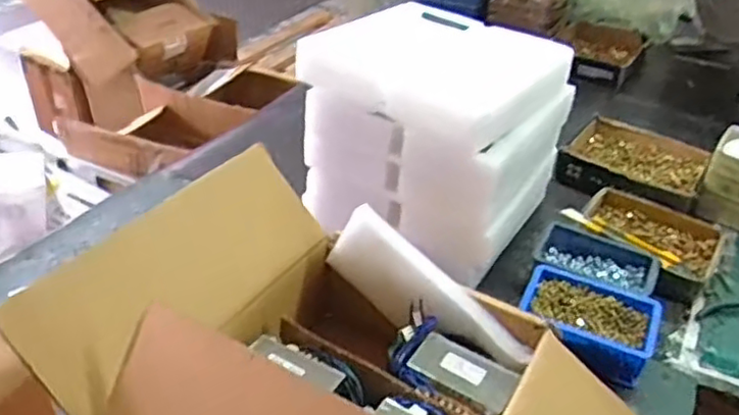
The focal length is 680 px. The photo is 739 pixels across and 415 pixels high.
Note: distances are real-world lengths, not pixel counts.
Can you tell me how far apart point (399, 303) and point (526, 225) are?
34.5cm

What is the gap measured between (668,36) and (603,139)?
590 millimetres

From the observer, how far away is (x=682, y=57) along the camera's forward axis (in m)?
1.327

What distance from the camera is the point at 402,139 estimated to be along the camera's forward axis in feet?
2.523

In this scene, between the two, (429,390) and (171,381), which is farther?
(429,390)

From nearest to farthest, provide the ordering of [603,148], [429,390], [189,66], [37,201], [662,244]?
[429,390] → [662,244] → [603,148] → [37,201] → [189,66]

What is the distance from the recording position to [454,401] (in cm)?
61.4

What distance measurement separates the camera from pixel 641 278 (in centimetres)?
84.1

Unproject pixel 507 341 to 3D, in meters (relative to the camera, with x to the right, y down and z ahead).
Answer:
(0.131, 0.127, 0.645)

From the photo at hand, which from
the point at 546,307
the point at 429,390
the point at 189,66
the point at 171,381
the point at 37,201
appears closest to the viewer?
the point at 171,381

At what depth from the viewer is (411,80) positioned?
75.7 cm

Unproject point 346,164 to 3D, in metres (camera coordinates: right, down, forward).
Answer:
(-0.028, -0.052, 0.828)

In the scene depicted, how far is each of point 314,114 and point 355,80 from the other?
83mm

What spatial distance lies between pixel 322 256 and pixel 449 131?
19.1 centimetres

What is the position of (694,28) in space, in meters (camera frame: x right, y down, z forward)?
(0.672, -0.371, 1.406)

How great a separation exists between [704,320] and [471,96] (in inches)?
16.05

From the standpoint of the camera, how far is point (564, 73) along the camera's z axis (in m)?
0.834

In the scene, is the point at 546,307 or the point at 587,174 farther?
the point at 587,174

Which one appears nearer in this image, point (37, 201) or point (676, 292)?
point (676, 292)

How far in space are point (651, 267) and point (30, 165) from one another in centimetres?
134.2

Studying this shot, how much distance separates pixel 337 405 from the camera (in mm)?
439

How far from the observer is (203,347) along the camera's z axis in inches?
18.87

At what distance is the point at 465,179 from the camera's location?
750mm
